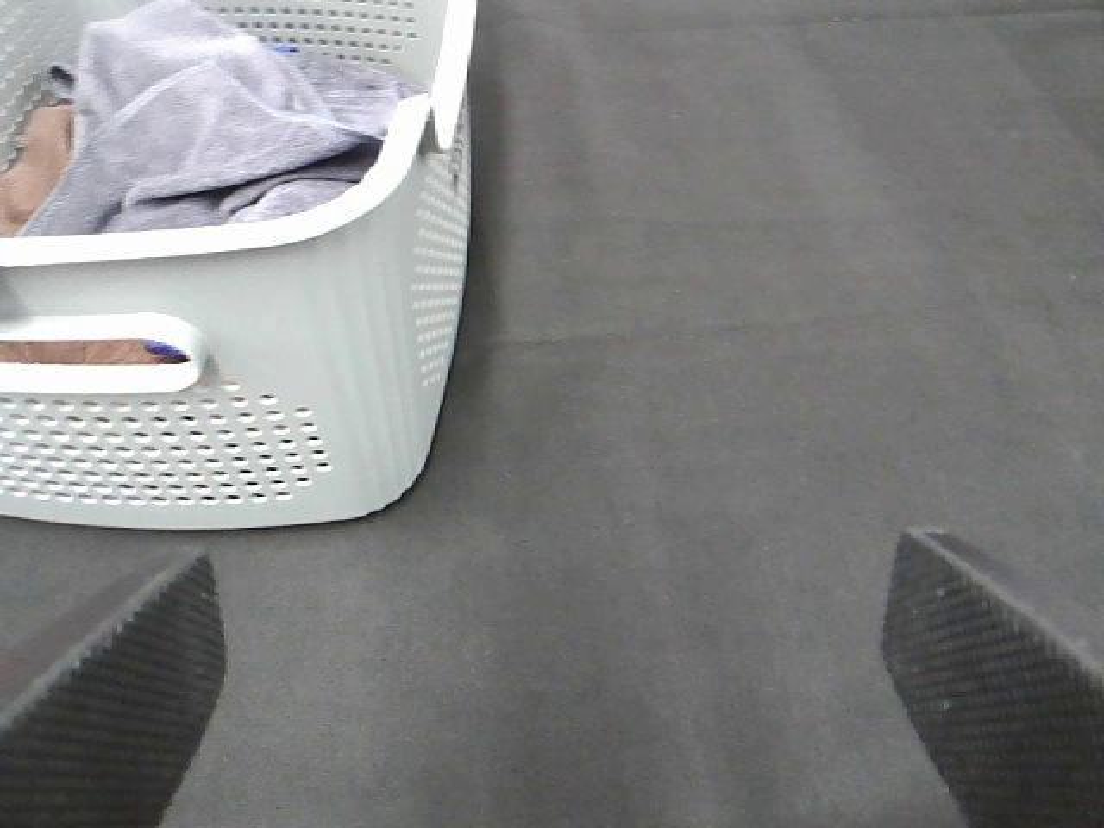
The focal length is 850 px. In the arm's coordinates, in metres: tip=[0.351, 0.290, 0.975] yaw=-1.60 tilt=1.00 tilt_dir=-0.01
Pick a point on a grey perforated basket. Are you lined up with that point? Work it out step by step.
Grey perforated basket: pixel (330, 345)
Spot straight below the gripper: below the picture
Error right in the picture ≈ -0.077 m
Error up in the picture ≈ 0.138 m
Picture right, in the arm's axes = (cos(yaw), sin(yaw)) = (cos(-1.60), sin(-1.60)) = (-0.029, -1.000)
Picture up, in the arm's axes = (-sin(yaw), cos(yaw)) = (1.000, -0.029)
Move = error right * picture right + error up * picture up = -0.077 * (-0.029, -1.000) + 0.138 * (1.000, -0.029) = (0.140, 0.073) m
Goal = tip + move = (0.351, 0.290) + (0.140, 0.073) = (0.491, 0.363) m
Length of the move = sqrt(0.140^2 + 0.073^2) = 0.158 m
Lined up (within 0.02 m)? 0.158 >= 0.02, so no
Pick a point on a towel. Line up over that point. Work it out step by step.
Towel: pixel (199, 121)
Spot straight below the gripper: below the picture
Error right in the picture ≈ -0.181 m
Error up in the picture ≈ 0.320 m
Picture right, in the arm's axes = (cos(yaw), sin(yaw)) = (cos(-1.60), sin(-1.60)) = (-0.029, -1.000)
Picture up, in the arm's axes = (-sin(yaw), cos(yaw)) = (1.000, -0.029)
Move = error right * picture right + error up * picture up = -0.181 * (-0.029, -1.000) + 0.320 * (1.000, -0.029) = (0.325, 0.172) m
Goal = tip + move = (0.351, 0.290) + (0.325, 0.172) = (0.676, 0.462) m
Length of the move = sqrt(0.325^2 + 0.172^2) = 0.368 m
Lined up already (within 0.02 m)? 0.368 >= 0.02, so no
